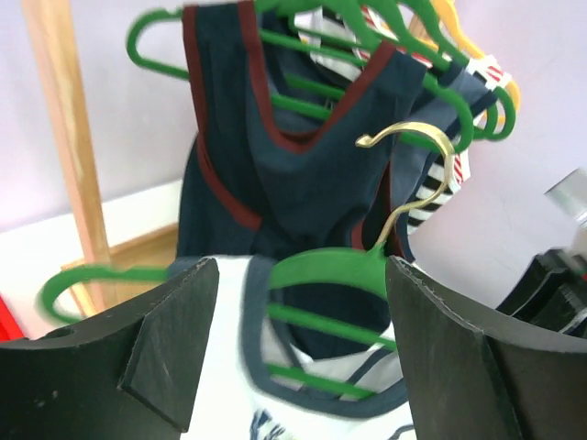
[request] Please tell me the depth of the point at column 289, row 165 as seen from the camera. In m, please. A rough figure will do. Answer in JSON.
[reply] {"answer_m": 0.41}
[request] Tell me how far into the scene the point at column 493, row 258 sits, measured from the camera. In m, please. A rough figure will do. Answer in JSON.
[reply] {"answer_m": 0.71}
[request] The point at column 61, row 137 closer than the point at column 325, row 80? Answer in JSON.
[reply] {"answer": true}
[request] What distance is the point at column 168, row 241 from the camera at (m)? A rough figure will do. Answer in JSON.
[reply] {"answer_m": 0.66}
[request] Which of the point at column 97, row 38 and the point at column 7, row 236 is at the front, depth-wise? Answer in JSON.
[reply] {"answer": "point at column 97, row 38"}
